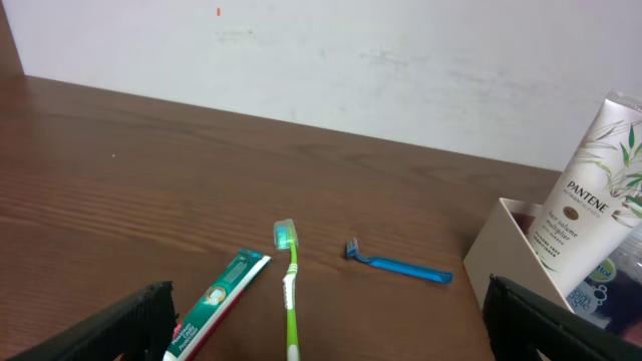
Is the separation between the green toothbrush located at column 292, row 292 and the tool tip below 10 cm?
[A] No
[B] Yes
A
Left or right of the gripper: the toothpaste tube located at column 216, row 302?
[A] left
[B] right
A
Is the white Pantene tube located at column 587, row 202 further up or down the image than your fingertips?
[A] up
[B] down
A
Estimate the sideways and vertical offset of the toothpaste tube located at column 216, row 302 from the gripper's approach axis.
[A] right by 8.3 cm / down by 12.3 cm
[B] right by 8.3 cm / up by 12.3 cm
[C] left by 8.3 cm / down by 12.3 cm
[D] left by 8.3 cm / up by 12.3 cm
C
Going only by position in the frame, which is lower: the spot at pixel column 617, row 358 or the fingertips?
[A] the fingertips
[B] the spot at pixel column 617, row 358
B
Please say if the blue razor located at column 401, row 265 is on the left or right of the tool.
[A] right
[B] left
A
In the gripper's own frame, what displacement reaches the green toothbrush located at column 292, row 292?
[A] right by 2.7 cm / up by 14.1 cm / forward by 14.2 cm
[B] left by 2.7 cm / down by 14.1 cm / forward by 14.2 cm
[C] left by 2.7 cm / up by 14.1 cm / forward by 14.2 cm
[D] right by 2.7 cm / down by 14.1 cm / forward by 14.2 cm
B
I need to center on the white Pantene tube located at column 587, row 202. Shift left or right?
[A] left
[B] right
B
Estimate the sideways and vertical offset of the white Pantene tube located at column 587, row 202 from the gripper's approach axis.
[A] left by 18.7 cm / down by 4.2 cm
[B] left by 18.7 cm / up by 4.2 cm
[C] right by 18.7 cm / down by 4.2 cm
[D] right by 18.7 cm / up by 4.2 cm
C
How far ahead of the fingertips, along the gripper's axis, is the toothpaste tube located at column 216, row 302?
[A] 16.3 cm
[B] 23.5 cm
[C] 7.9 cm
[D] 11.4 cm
D
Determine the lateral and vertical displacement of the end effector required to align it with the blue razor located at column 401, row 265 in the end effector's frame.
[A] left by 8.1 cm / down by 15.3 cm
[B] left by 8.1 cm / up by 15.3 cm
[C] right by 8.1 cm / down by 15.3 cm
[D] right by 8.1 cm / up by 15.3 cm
C
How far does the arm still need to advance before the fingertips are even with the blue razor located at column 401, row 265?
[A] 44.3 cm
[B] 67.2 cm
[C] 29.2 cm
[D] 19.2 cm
D
